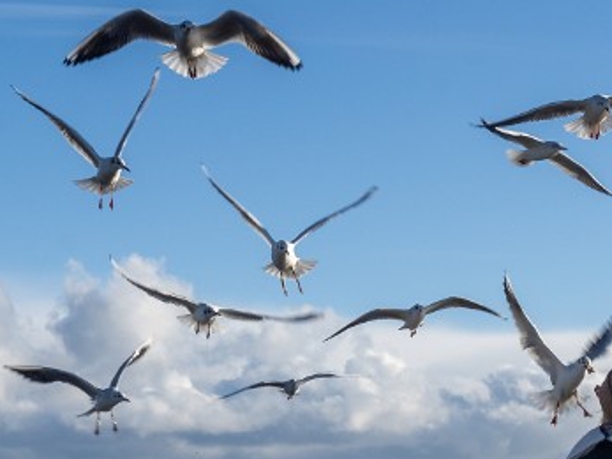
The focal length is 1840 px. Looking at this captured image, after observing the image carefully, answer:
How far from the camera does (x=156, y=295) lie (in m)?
21.2

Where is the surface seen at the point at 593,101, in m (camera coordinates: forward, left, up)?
(17.78, -2.80, 1.25)

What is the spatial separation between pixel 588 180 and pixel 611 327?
2.38 m

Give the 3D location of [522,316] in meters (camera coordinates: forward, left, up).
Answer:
(18.48, -2.19, -0.88)

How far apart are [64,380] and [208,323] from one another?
1.93 m

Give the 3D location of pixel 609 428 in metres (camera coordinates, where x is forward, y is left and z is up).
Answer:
(4.72, -0.78, -0.51)

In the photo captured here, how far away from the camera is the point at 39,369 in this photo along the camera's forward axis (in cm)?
1944

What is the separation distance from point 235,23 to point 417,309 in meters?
4.55

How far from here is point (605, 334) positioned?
1660cm

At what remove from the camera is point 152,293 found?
21250 mm

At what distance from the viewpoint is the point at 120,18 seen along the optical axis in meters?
17.5

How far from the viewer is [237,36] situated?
1769 cm

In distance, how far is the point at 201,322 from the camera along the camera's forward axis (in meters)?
20.9

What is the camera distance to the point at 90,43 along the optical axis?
56.9ft

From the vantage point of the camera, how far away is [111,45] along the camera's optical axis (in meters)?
17.4

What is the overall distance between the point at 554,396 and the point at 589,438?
44.7 feet
